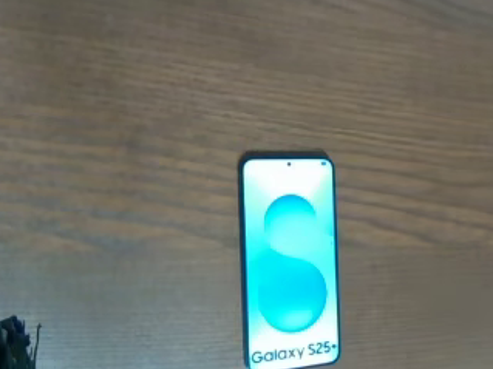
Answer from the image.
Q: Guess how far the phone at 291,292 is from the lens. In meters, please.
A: 0.371 meters
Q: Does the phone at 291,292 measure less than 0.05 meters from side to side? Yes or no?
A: no
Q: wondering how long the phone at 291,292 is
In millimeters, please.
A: 159 millimeters
